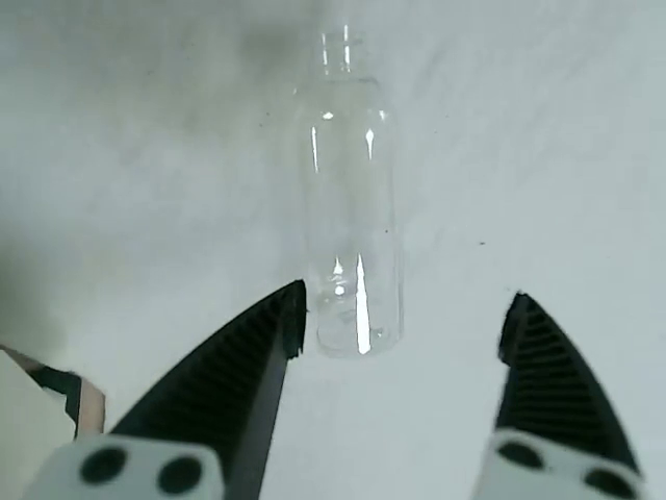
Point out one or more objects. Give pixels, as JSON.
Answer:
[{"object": "clear bottle", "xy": [349, 208]}]

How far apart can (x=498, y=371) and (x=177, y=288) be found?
171 millimetres

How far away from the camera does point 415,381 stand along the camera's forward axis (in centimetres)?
23.7

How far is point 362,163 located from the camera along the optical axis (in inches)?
7.76

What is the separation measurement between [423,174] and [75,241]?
0.462ft

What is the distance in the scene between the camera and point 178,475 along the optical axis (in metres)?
0.07

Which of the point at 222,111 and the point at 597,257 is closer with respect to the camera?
the point at 222,111

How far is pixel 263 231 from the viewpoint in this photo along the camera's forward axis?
192 mm

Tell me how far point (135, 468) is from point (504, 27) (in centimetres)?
20.7

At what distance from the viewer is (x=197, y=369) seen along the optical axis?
0.10 metres

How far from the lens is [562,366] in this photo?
0.325 feet

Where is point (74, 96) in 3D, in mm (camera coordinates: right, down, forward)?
(-91, -53, 161)

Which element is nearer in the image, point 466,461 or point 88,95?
point 88,95

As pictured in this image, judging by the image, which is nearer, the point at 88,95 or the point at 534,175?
the point at 88,95

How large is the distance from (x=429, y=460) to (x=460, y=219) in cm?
13.3

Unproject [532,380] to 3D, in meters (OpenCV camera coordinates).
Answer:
(0.038, 0.026, 0.095)

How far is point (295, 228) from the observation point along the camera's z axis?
0.20 m

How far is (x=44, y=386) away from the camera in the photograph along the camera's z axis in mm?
181
